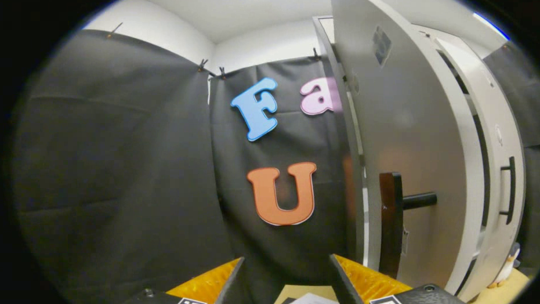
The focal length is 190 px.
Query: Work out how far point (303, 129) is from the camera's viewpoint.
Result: around 0.904 metres
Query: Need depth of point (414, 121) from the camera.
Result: around 0.127 metres
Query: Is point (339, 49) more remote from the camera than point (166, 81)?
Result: no
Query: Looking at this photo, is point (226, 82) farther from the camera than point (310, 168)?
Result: yes
